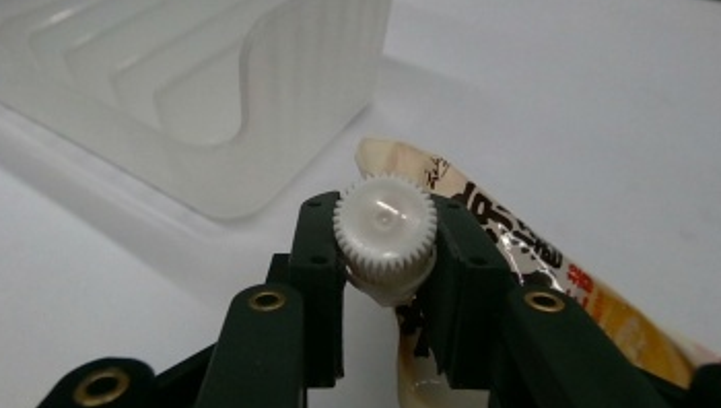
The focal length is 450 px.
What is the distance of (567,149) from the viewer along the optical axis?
0.804ft

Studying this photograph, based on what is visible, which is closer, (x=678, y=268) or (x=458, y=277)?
(x=458, y=277)

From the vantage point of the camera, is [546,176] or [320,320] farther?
[546,176]

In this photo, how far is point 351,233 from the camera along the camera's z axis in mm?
91

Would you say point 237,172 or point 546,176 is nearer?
point 237,172

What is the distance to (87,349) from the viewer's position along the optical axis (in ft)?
0.521

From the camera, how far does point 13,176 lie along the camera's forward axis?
215mm

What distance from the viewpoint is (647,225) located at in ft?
0.692

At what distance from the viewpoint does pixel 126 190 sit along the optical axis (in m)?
0.211

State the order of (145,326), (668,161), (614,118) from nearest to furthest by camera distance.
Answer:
(145,326) → (668,161) → (614,118)

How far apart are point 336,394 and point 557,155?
0.169m

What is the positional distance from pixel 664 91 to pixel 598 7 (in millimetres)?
116

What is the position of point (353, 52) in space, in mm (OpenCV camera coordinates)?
(-3, -69, 204)

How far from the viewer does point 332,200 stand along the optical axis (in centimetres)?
10.9

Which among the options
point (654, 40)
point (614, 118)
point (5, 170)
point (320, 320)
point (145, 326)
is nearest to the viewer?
point (320, 320)

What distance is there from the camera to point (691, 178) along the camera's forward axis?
0.767 ft

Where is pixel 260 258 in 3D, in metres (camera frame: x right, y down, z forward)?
(-0.043, 0.023, 0.189)

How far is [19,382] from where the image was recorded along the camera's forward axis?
15.0 centimetres

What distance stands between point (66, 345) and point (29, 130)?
5.60 inches

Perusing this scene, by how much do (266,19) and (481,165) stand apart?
0.449ft

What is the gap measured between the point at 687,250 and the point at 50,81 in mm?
286

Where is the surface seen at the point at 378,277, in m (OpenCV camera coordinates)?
(0.003, 0.015, 0.089)
